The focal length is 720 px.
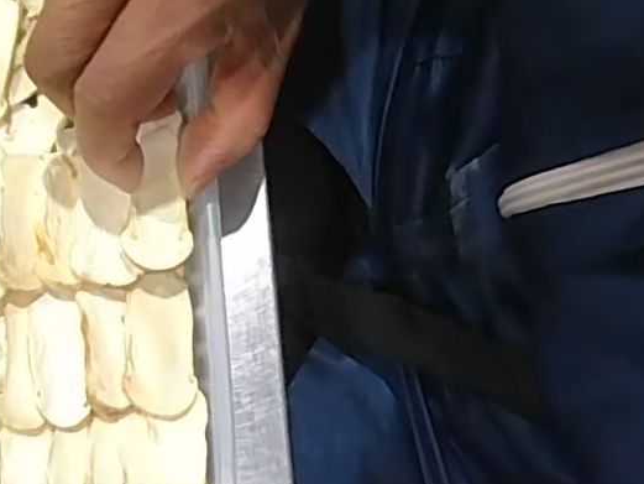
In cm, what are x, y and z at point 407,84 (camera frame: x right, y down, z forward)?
(4.1, -8.2, 38.9)

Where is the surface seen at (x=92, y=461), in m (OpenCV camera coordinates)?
(-0.074, 0.071, 0.219)

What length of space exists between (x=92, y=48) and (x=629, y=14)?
0.144 metres

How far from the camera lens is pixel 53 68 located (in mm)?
190

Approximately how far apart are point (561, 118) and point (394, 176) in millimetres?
146

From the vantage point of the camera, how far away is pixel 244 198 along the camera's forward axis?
27.6 cm

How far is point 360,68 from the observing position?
40.8cm

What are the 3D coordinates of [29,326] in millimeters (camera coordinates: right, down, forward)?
(-98, 28, 225)

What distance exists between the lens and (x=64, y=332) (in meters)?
0.227

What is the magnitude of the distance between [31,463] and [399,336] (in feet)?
0.614

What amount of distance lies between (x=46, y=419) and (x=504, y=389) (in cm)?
18.8

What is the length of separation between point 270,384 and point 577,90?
0.139 metres

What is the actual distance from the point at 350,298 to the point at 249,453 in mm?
127

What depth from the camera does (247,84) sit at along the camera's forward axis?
0.228 metres

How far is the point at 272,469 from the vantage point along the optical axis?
25.5 centimetres

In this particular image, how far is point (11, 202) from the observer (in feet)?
0.749

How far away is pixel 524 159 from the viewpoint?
0.245 meters

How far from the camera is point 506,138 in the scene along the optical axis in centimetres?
26.0
